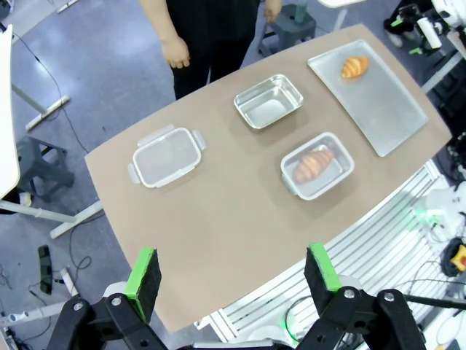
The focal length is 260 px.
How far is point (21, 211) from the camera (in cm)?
103.2
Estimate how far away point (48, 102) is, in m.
1.839
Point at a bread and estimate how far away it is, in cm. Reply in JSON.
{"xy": [313, 164], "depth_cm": 69.4}
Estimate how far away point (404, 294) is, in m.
0.698
